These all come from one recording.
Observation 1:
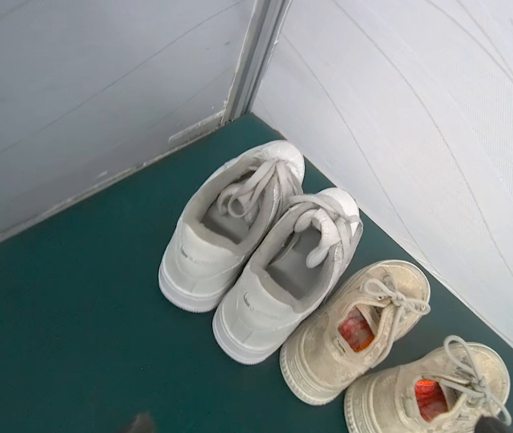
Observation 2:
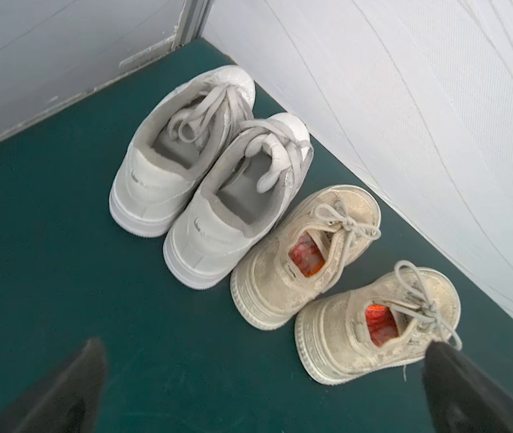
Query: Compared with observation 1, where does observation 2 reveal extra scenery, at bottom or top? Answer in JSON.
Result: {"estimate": "bottom"}
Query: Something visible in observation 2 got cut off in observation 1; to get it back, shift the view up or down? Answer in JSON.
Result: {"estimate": "down"}
